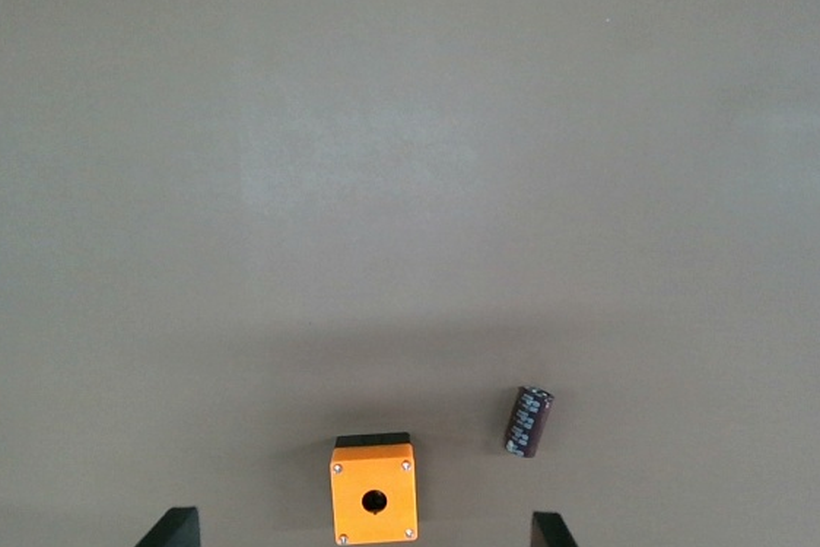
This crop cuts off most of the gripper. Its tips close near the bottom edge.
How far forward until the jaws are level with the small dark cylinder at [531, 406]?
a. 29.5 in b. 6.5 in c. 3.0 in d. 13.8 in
d
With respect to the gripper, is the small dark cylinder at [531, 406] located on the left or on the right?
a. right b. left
a
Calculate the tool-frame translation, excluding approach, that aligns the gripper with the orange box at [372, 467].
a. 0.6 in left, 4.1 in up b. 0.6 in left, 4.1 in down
b
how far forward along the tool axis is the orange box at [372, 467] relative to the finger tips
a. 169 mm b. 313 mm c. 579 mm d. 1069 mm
b
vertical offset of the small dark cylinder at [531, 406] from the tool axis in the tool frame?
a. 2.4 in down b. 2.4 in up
a
